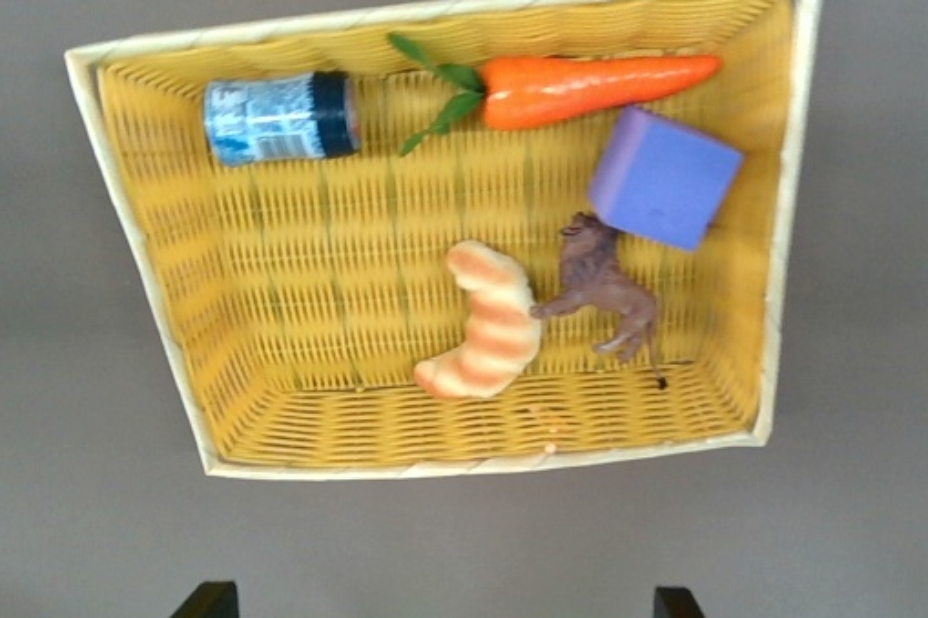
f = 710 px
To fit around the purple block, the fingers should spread 78 mm.
